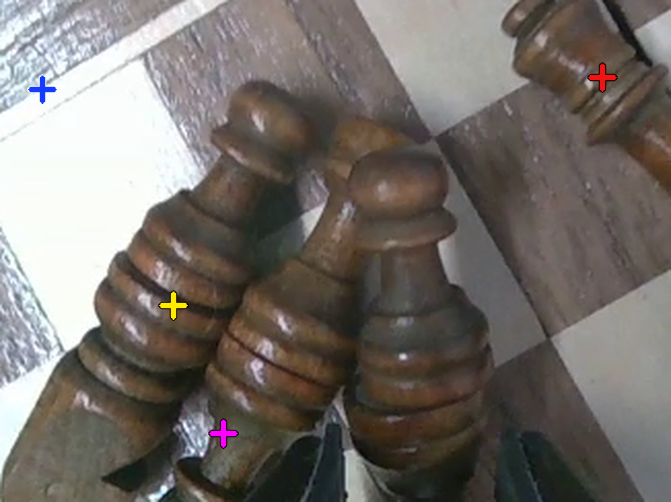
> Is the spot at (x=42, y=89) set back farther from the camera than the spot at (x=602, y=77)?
yes
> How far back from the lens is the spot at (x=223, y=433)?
10 centimeters
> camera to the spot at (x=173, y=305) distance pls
10 centimeters
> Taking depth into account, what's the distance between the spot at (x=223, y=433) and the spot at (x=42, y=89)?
5 centimeters
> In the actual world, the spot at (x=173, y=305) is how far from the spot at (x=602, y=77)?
6 centimeters
